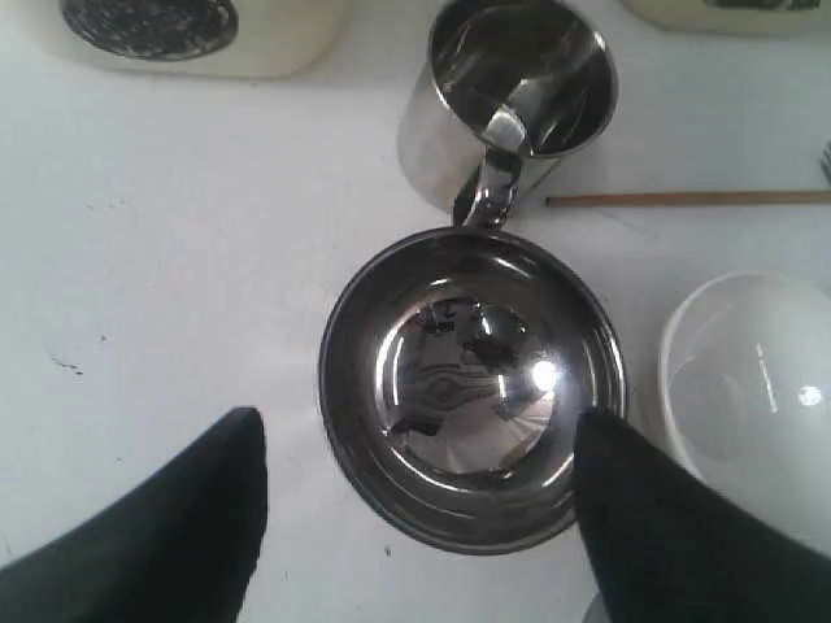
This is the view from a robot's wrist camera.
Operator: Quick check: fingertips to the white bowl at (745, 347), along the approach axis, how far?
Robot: 18.4cm
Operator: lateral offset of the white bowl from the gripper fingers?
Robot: Right by 16.1cm
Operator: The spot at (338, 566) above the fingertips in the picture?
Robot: No
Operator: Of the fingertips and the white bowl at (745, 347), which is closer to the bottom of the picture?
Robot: The fingertips
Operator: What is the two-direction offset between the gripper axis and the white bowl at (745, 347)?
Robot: Right by 16.1cm, then down by 6.9cm
